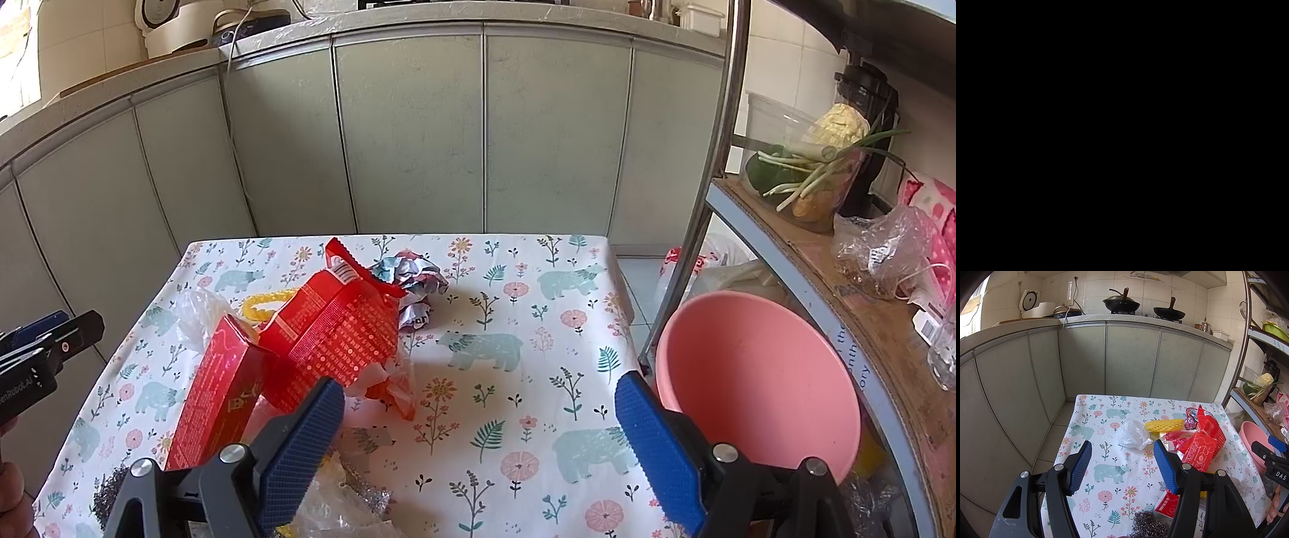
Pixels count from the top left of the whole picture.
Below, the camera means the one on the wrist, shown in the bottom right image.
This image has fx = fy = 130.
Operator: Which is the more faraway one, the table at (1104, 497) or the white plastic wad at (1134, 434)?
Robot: The white plastic wad.
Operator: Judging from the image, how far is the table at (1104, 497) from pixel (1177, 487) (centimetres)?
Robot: About 15.4 cm.
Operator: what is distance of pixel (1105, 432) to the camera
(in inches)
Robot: About 11.0 in.
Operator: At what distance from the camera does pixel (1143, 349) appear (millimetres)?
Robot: About 863 mm.
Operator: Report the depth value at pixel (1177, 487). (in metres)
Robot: About 0.060 m.
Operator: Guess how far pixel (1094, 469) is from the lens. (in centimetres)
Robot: About 20.6 cm.
